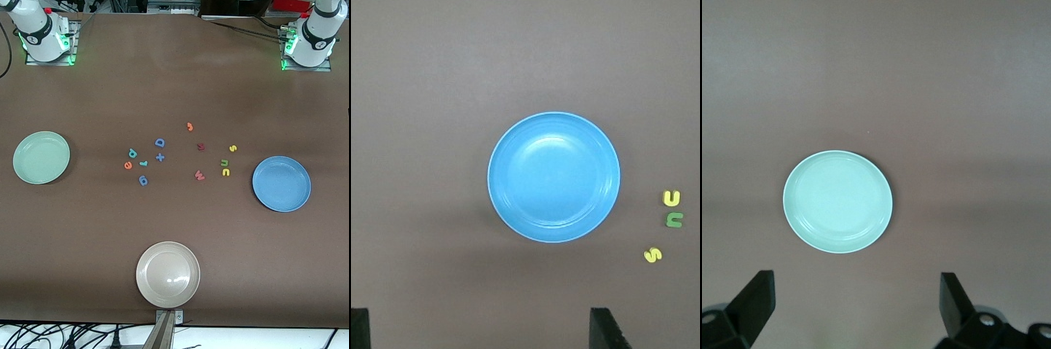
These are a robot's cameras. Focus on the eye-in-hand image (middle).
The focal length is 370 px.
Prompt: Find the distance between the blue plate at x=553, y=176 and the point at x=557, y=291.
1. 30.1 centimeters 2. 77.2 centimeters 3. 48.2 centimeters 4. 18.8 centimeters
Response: 4. 18.8 centimeters

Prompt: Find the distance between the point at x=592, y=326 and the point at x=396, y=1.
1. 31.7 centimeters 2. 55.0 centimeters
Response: 2. 55.0 centimeters

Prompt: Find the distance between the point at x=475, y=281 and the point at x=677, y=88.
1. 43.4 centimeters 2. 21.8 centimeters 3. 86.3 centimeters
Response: 1. 43.4 centimeters

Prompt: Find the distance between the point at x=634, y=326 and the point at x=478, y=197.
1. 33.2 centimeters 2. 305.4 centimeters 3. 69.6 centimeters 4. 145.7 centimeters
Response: 1. 33.2 centimeters

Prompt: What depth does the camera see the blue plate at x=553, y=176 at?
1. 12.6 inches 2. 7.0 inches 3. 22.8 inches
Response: 3. 22.8 inches

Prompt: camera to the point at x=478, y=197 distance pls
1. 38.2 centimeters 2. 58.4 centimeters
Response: 2. 58.4 centimeters

